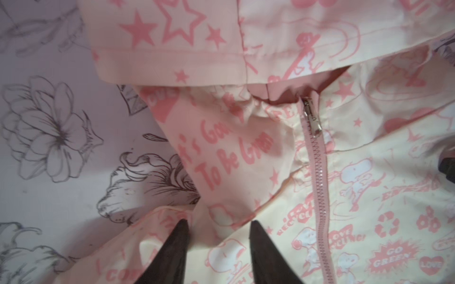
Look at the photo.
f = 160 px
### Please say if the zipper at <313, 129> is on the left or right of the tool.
right

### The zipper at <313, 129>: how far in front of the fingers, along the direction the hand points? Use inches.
2.2

